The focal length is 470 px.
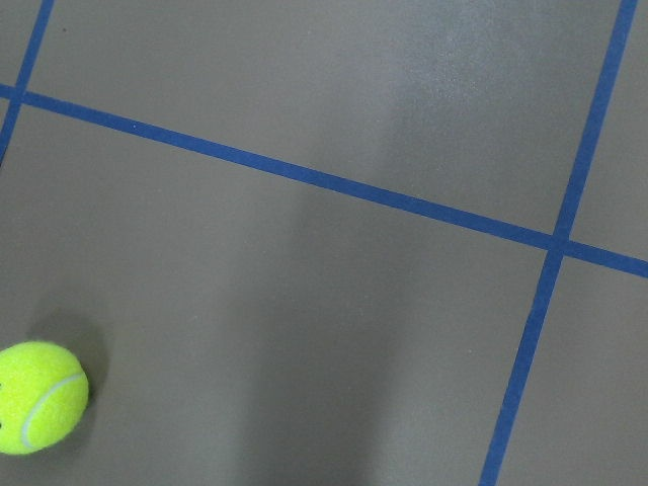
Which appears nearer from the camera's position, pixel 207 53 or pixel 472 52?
pixel 472 52

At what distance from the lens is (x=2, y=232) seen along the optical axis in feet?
1.149

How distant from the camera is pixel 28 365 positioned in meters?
0.285

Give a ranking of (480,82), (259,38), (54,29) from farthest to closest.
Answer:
(54,29)
(259,38)
(480,82)

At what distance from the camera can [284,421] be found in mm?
316

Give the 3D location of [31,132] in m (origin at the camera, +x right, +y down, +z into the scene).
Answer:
(-0.221, -0.082, 0.351)

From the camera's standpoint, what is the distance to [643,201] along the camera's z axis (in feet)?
0.963

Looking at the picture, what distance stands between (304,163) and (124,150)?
13.4 centimetres

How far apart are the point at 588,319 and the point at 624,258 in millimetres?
44

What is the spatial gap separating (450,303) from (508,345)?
0.045m

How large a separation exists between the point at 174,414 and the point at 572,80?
1.145ft

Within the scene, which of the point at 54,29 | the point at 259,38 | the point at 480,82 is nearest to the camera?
the point at 480,82

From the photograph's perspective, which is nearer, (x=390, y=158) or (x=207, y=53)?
(x=390, y=158)

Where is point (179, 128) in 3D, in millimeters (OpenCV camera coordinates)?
(-104, -82, 336)

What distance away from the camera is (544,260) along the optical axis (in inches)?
11.81

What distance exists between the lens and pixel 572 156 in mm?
301

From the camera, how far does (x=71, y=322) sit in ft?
1.113

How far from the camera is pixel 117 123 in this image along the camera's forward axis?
34.2cm

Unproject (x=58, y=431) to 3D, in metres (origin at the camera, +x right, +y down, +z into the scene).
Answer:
(-0.165, 0.118, 0.289)

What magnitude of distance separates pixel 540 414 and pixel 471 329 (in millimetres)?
67

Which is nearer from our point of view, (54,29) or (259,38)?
(259,38)

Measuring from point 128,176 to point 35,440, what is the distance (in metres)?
0.180

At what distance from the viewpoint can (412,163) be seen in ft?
1.029
